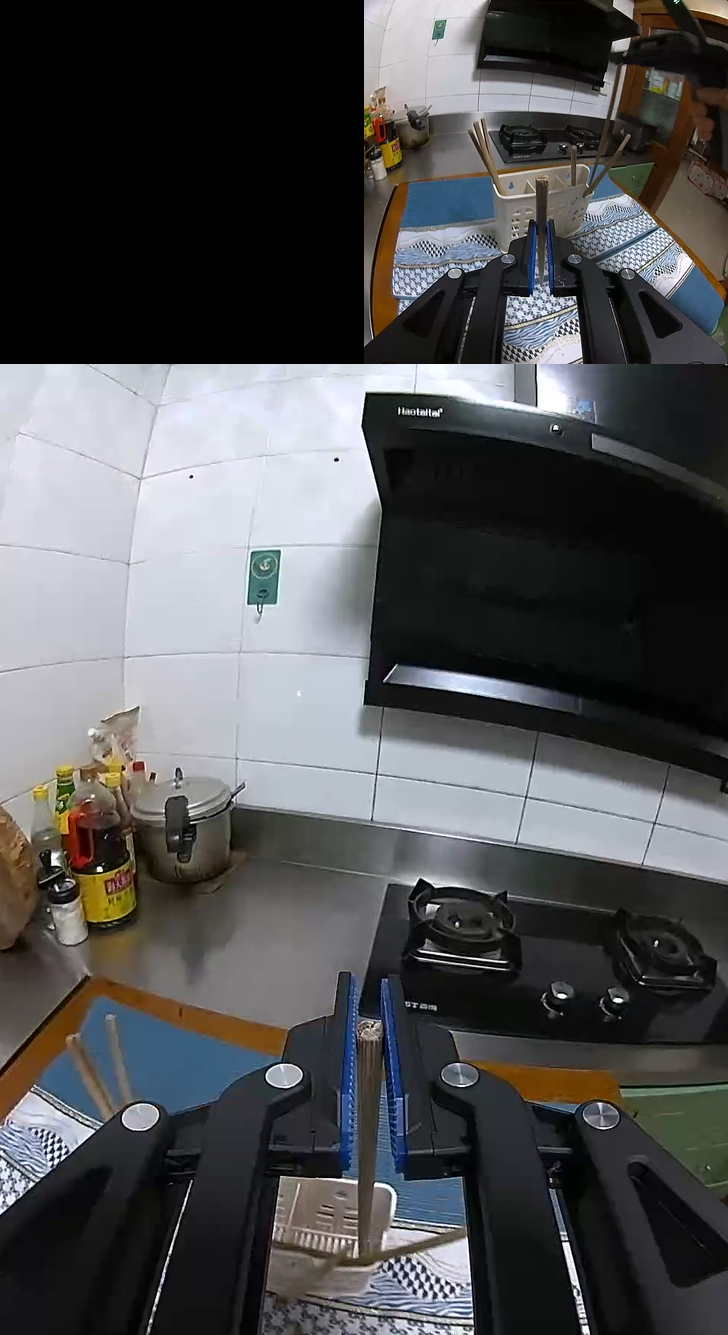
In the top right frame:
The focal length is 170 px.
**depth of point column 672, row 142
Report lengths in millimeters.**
1015 millimeters.

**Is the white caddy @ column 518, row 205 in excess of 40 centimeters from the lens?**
No.

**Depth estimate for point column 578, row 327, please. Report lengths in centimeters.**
20.2 centimeters.

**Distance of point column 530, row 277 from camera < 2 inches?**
No.

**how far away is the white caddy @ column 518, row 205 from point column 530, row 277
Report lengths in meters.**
0.180 meters.

